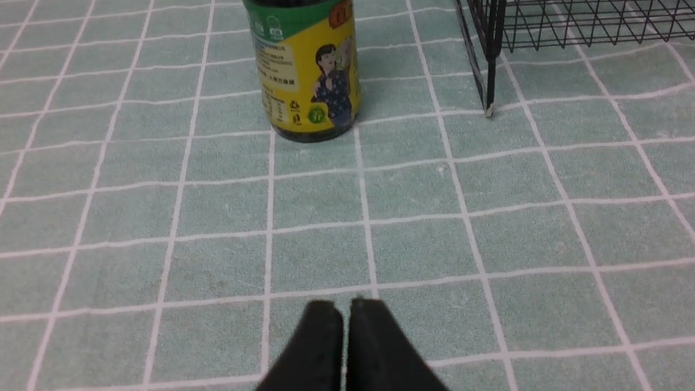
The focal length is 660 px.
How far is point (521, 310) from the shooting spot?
283 mm

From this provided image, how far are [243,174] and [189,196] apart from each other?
31 millimetres

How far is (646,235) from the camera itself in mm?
309

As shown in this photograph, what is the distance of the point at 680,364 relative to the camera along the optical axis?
0.858ft

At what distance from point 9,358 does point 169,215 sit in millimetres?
97

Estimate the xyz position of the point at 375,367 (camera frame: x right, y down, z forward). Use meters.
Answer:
(0.004, 0.023, 0.090)

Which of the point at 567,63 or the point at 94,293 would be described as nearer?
the point at 94,293

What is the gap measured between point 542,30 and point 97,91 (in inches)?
11.53

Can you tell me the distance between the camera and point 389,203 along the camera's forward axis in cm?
33.4

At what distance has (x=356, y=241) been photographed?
316 mm

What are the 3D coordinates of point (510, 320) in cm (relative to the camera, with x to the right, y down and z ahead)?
(6.8, 5.2, 28.0)

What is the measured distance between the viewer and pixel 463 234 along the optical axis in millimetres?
315

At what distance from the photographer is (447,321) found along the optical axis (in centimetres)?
28.1

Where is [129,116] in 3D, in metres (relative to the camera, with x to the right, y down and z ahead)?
(-0.133, -0.048, 0.401)

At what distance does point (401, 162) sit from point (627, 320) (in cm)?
13.6

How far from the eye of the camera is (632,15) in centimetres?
44.7

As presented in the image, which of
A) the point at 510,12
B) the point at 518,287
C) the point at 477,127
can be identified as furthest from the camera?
the point at 510,12

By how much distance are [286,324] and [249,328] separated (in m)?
0.02

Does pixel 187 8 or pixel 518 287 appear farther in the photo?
pixel 187 8

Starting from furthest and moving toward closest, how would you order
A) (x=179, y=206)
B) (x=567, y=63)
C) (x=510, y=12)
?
(x=510, y=12)
(x=567, y=63)
(x=179, y=206)

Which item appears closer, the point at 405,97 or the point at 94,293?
the point at 94,293

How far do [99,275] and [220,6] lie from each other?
261 mm

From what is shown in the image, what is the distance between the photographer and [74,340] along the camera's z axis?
284 millimetres
